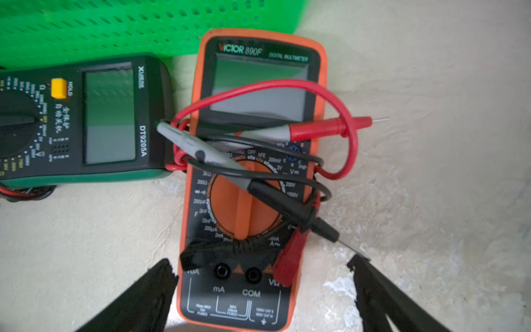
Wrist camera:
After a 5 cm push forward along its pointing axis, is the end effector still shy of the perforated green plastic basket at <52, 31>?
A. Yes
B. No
A.
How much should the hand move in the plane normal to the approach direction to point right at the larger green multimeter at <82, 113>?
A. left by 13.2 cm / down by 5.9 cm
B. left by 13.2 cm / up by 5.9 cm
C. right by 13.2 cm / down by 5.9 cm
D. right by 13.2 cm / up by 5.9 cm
B.
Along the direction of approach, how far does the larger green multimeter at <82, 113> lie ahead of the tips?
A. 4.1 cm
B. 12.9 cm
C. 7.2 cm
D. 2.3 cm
C.
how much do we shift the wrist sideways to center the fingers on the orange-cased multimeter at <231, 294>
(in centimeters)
Left by 1.9 cm.
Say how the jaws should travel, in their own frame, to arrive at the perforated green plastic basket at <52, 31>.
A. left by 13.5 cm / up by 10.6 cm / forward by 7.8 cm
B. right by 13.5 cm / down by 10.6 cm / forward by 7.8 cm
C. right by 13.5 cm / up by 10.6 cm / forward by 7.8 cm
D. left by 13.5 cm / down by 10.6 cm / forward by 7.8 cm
A.
